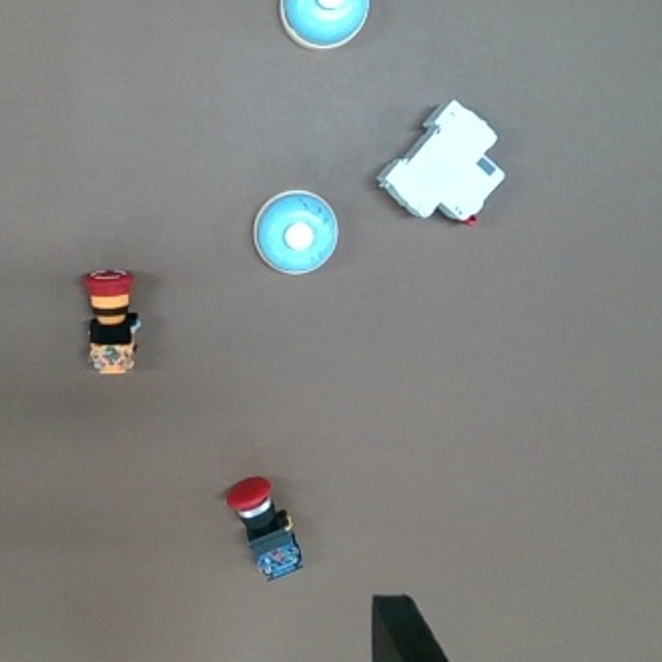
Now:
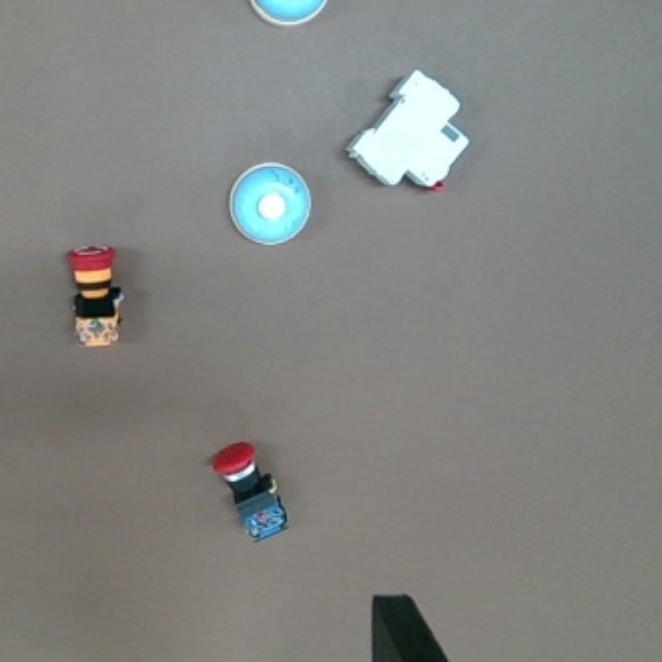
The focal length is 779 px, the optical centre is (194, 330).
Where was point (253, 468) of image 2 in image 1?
[269, 505]
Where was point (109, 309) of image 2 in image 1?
[125, 336]
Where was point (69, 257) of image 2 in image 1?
[85, 281]
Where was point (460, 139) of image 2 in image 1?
[496, 172]
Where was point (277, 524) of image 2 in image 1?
[292, 563]
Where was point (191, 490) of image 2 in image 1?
[203, 524]
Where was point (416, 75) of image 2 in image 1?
[452, 105]
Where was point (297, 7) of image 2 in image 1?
[332, 30]
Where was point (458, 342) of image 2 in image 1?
[484, 380]
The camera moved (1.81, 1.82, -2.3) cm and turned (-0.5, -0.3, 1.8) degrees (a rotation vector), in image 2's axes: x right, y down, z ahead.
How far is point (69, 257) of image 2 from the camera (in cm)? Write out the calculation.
In image 1: (85, 281)
Lens distortion: small
Corrected for the turn = (85, 281) rotated by (0.5, 0.3, -1.8) degrees = (88, 278)
Shift in y = 278 - 257 = 21 px
Pixels from centre = 278 - 330 = -52 px
Depth = (focal length * move down - pixels from centre * move ahead) / shift = (779 * 1.82 - (-52) * (-2.3)) / 21 = (1417.78 - 119.6) / 21 = 1298.18 / 21 = 61.8 cm
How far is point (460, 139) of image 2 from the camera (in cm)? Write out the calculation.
In image 1: (496, 172)
Lens distortion: small
Corrected for the turn = (496, 172) rotated by (0.5, 0.3, -1.8) degrees = (496, 155)
Shift in x = 496 - 460 = 36 px
Pixels from centre = 496 - 194 = 302 px
Depth = (focal length * move right - pixels from centre * move ahead) / shift = (779 * 1.81 - 302 * (-2.3)) / 36 = (1409.99 - (-694.6)) / 36 = 2104.59 / 36 = 58.5 cm
